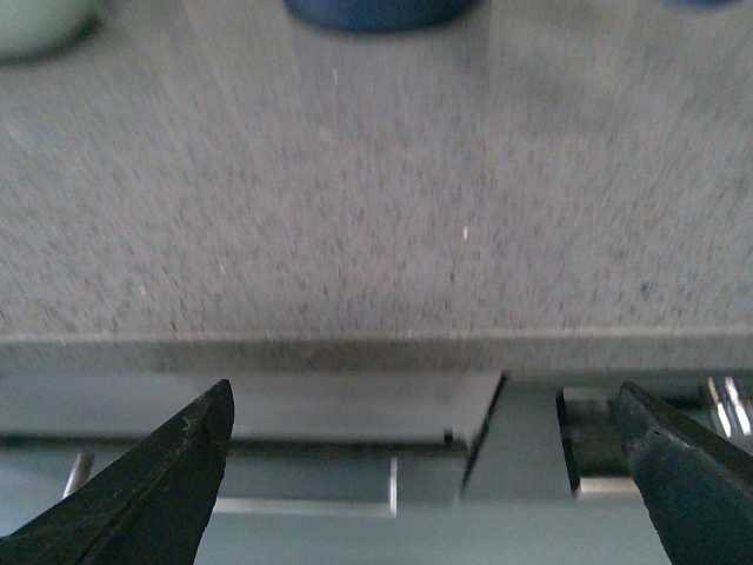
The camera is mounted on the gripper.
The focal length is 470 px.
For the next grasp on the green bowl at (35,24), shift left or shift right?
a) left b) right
a
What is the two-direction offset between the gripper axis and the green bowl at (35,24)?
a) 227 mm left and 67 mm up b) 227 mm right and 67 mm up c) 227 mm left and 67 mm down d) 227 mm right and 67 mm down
a
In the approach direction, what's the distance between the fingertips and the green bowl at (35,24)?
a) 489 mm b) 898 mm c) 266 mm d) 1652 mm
c
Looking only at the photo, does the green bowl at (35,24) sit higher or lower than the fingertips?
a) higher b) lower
a
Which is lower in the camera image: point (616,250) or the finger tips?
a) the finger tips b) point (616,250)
a
